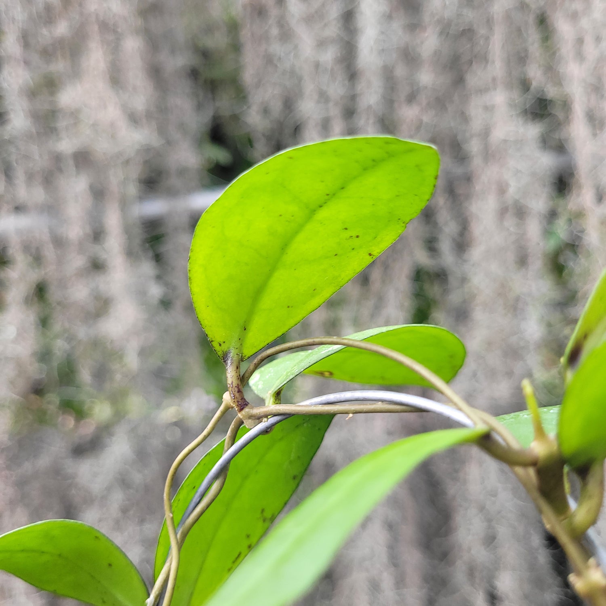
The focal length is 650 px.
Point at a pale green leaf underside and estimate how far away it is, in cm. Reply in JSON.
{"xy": [301, 232], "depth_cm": 23.2}
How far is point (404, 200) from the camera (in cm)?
22.2
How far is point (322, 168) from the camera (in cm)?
21.5
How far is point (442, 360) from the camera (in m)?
0.26
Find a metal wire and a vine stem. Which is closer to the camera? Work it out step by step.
Metal wire: pixel (320, 402), depth ≈ 23.4 cm
Vine stem: pixel (420, 371), depth ≈ 19.8 cm
Compare the depths: 19.8 < 23.4
Closer to the camera: vine stem
